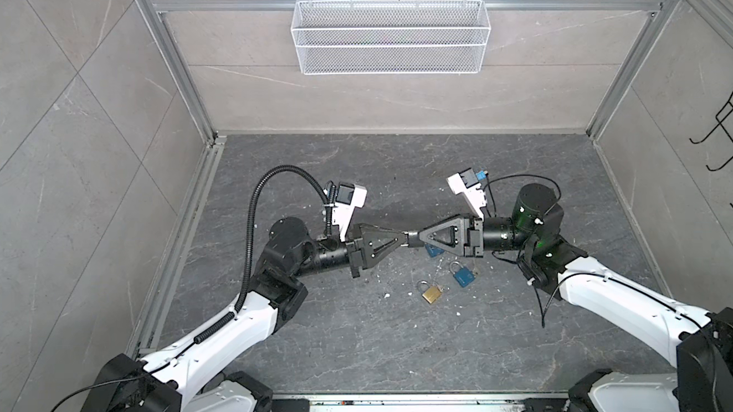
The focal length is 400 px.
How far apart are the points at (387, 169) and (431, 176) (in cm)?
12.6
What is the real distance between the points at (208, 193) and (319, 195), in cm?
58.7
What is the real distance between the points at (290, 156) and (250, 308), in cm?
65.6
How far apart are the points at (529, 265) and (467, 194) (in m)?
0.148
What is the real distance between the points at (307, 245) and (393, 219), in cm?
45.0
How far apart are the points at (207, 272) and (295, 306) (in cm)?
44.0
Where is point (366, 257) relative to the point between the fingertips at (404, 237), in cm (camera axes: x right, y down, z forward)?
-6.4, 2.8, -2.9
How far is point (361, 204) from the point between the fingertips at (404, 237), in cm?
10.1
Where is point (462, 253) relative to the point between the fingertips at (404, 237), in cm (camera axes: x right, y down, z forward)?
9.5, 2.2, -3.3
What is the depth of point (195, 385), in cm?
46.0
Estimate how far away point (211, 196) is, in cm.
108.9
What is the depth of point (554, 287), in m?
0.612
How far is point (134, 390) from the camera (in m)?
0.451
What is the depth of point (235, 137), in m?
1.229
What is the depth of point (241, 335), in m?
0.532
